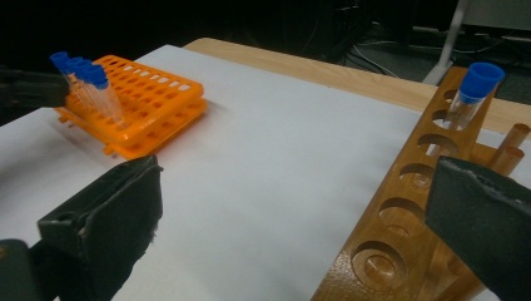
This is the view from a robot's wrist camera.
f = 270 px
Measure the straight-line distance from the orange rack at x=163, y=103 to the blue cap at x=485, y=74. 11.8 inches
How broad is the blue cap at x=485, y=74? 0.6 inches
